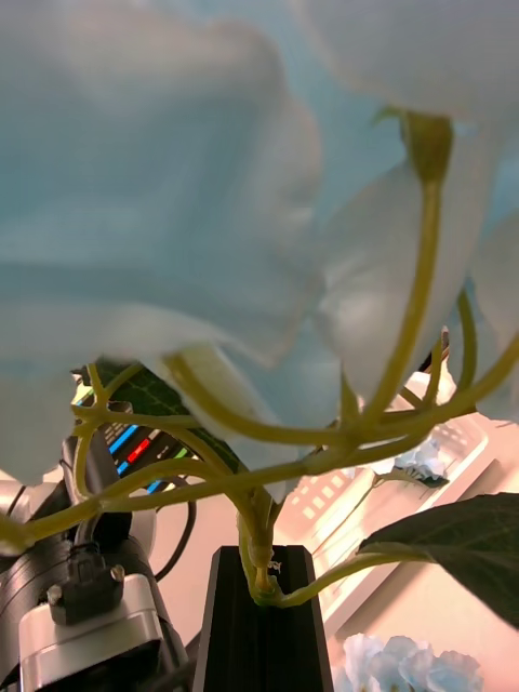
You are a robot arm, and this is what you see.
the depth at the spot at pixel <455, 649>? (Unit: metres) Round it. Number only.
0.39
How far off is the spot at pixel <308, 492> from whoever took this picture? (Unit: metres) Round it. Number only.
0.76
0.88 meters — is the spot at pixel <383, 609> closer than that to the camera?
Yes.
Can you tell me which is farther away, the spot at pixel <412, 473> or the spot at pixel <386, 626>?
spot at pixel <412, 473>
